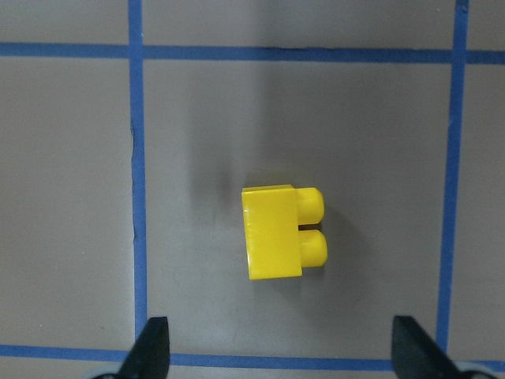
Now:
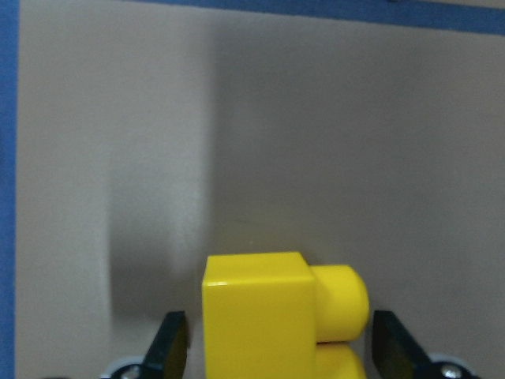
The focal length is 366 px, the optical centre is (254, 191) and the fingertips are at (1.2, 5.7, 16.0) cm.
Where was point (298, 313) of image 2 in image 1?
[288, 206]
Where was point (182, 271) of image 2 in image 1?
[230, 196]
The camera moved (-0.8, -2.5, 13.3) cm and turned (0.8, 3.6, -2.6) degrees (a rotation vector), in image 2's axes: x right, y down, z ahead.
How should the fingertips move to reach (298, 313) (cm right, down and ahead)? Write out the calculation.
In image 1: (288, 206)
Lens distortion: small
Without the rotation = (288, 206) rotated by (-0.8, -3.6, 2.6) degrees = (264, 212)
Parallax in y = 212 - 313 = -101 px
Pixels from centre = 212 - 191 = 21 px
Depth = (focal length × move down - pixels from centre × move ahead) / parallax = (366 × (-2.5) - 21 × 13.3) / (-101) = (-915 - 279.3) / (-101) = -1194.3 / (-101) = 11.8 cm
Right of the camera = (x - centre x) × depth / focal length = (298 - 254) × 11.8 / 366 = 1.4 cm
Down from the camera = (y - centre y) × depth / focal length = (313 - 191) × 11.8 / 366 = 3.9 cm
Offset = (right, down, depth) - fingertips = (1.4, 3.9, 11.8) - (1.2, 5.7, 16.0) = (0.2, -1.8, -4.2) cm
Between the fingers? no
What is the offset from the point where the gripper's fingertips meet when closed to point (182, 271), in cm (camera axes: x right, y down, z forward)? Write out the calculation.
In image 1: (230, 196)
Lens distortion: small
Without the rotation = (230, 196) rotated by (-0.8, -3.6, 2.6) degrees = (206, 200)
Parallax in y = 200 - 271 = -71 px
Pixels from centre = 200 - 191 = 9 px
Depth = (focal length × move down - pixels from centre × move ahead) / parallax = (366 × (-2.5) - 9 × 13.3) / (-71) = (-915 - 119.7) / (-71) = -1034.7 / (-71) = 14.6 cm
Right of the camera = (x - centre x) × depth / focal length = (182 - 254) × 14.6 / 366 = -2.9 cm
Down from the camera = (y - centre y) × depth / focal length = (271 - 191) × 14.6 / 366 = 3.2 cm
Offset = (right, down, depth) - fingertips = (-2.9, 3.2, 14.6) - (1.2, 5.7, 16.0) = (-4.1, -2.5, -1.4) cm
Between the fingers? no
